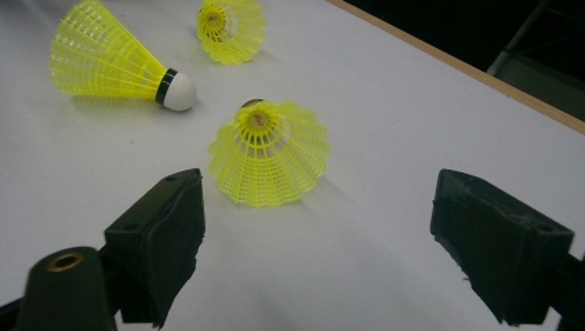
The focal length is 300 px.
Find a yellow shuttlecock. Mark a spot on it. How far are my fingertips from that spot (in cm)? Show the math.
Where the fingertips would meet: pixel (315, 182), depth ≈ 11.2 cm
Yellow shuttlecock: pixel (269, 151), depth ≈ 20.1 cm
Ahead = object depth − fingertip depth = 20.1 − 11.2 = 8.9 cm
Right of the fingertips ≈ -2.4 cm
Down from the fingertips ≈ -1.6 cm
Straight-line distance = √(ahead² + right² + down²) = √(8.9² + (-2.4)² + (-1.6)²) = 9.4 cm
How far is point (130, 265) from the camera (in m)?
0.061
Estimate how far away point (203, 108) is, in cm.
23.0
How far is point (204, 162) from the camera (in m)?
0.192
